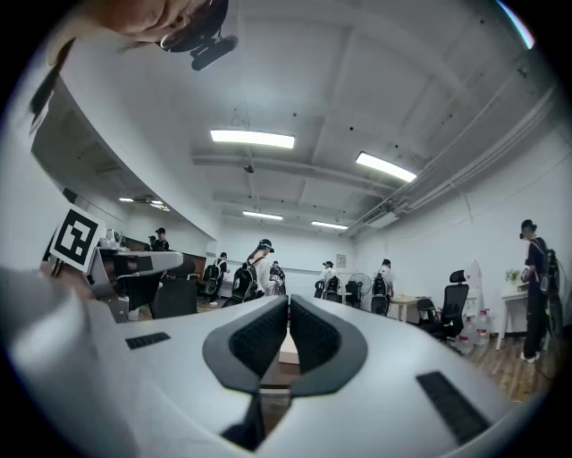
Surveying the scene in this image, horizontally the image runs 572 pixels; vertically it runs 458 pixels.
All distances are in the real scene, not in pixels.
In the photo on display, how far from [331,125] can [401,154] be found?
1.680 m

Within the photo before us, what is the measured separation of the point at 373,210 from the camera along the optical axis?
318.8 centimetres

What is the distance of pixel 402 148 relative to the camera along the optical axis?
2.057 m

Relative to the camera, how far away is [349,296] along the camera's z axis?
447.5 centimetres

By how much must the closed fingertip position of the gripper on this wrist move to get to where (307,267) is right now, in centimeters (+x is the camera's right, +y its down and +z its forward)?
(65.5, 137.0, 490.4)

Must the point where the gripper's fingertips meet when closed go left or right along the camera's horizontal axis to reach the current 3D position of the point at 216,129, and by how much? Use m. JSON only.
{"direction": "left", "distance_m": 0.996}

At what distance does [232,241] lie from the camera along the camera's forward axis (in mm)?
4981

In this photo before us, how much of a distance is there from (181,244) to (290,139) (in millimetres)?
5512

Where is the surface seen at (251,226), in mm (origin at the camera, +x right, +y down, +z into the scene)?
(-1510, -110, 5215)

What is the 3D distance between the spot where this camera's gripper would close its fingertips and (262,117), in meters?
2.859

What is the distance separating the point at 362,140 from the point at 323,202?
7.085 ft

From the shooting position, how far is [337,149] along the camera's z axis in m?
2.486

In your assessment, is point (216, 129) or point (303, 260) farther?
point (303, 260)

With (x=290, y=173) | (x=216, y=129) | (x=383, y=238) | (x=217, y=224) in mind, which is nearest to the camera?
(x=216, y=129)

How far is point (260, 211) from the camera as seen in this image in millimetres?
4142

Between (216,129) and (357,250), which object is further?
(357,250)

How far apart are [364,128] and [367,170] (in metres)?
1.077

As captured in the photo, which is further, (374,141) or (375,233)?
(375,233)

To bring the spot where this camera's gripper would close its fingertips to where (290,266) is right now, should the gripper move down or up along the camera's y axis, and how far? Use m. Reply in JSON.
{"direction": "down", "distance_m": 1.317}

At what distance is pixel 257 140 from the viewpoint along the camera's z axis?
165.2 cm

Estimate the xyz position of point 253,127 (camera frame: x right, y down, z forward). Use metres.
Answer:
(-0.705, -1.969, 2.203)

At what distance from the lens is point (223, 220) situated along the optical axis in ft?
16.904

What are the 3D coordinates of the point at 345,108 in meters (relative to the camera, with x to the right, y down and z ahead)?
(0.924, -2.015, 1.716)

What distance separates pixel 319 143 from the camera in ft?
7.676

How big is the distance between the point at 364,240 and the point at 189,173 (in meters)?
5.997

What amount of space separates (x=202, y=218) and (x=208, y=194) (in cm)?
77.9

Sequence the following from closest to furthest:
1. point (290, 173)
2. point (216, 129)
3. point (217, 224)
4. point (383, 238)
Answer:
point (216, 129) < point (290, 173) < point (383, 238) < point (217, 224)
